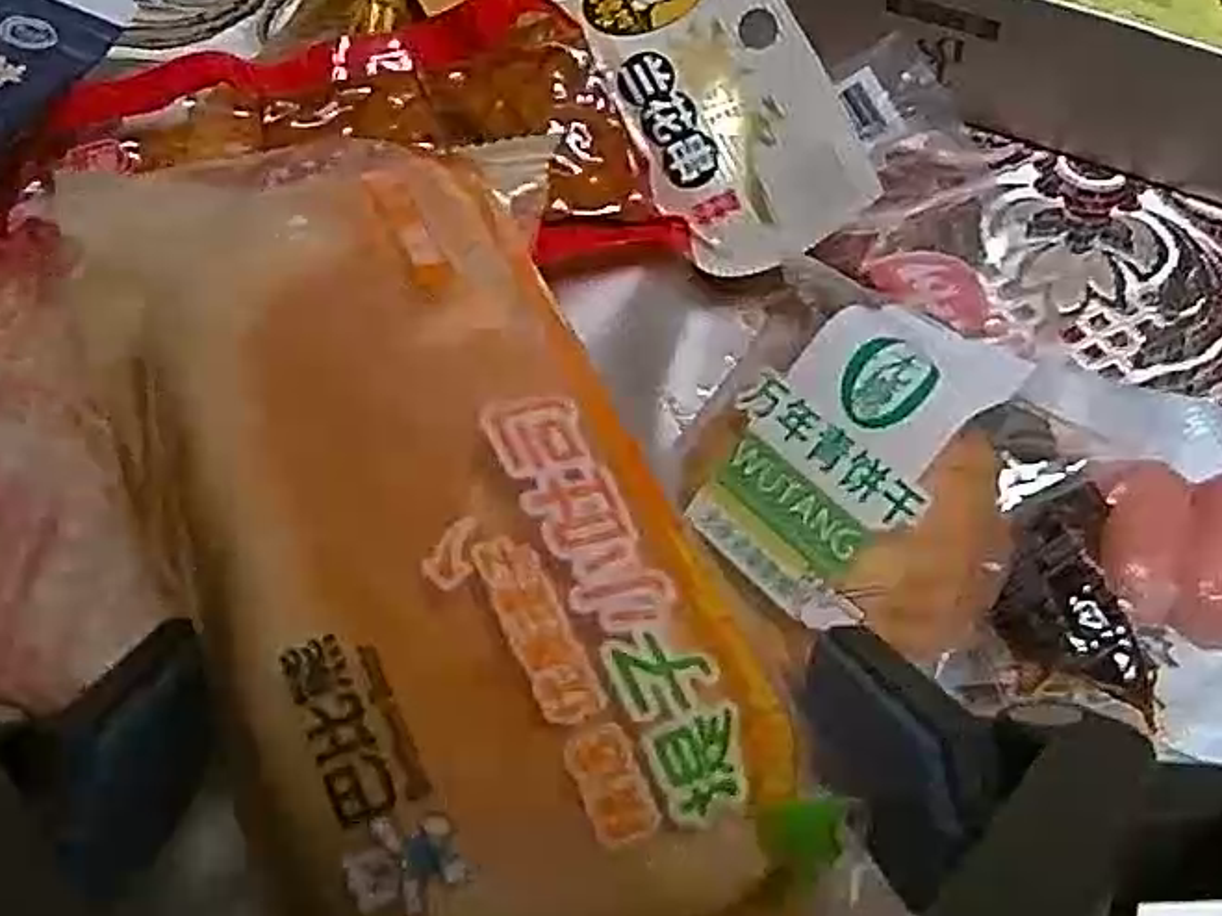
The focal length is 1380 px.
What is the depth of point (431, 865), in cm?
10.7
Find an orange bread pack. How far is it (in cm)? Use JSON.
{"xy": [516, 735], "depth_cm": 11.4}
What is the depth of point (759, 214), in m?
0.233
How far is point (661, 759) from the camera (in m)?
0.111
